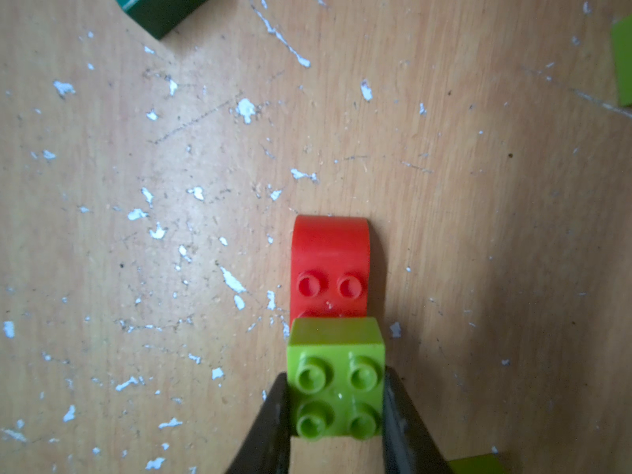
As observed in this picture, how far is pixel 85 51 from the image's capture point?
11.7 centimetres

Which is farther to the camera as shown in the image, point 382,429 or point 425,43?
point 425,43

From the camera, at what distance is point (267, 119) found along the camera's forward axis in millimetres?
117

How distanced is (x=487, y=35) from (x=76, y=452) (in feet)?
0.90

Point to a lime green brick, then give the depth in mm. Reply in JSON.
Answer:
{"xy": [336, 390], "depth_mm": 85}

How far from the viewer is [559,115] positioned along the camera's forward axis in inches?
4.37

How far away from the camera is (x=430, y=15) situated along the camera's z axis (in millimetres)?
108

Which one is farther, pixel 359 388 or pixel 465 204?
pixel 465 204

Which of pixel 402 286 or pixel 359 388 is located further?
pixel 402 286

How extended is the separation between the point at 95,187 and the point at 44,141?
1.10 inches

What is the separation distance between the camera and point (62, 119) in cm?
12.1

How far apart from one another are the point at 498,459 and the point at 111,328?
208mm

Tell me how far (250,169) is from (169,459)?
14.9 centimetres

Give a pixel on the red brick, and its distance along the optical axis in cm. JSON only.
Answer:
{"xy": [329, 262], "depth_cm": 10.6}

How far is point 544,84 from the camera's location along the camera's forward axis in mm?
109

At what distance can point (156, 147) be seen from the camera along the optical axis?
12.1 centimetres

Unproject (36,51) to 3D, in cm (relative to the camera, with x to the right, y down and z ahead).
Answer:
(-11.9, -7.4, 11.8)

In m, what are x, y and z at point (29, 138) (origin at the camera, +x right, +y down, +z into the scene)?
(-0.127, -0.041, 0.123)

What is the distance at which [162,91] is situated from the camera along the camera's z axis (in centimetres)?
11.7
